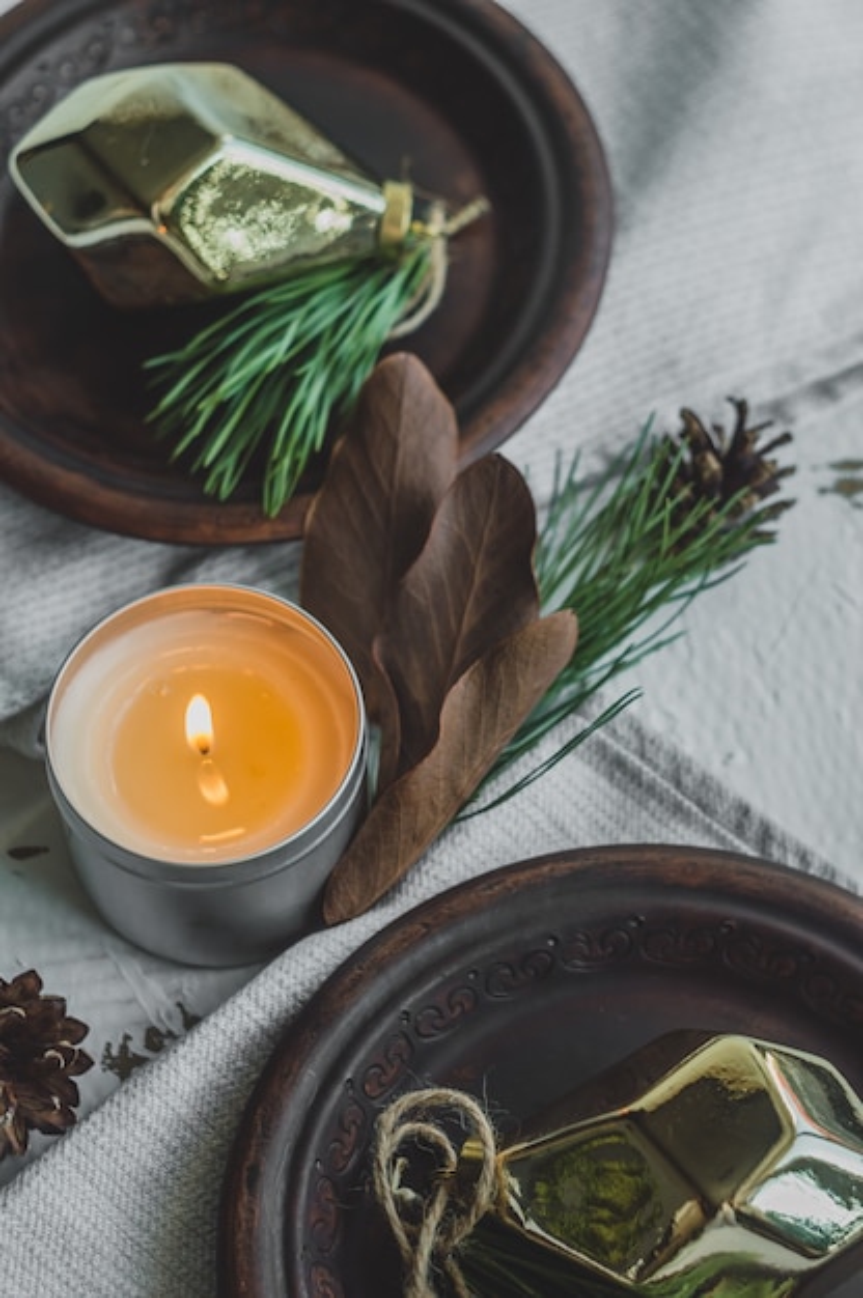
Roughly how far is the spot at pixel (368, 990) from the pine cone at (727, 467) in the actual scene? Estimated: 17.2 centimetres.
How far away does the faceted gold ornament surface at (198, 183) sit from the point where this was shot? The depth is 64.7 centimetres.
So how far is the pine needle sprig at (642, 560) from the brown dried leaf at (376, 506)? Best guess: 7.7 centimetres.
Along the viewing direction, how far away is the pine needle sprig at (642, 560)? I'd say 67.9 centimetres.
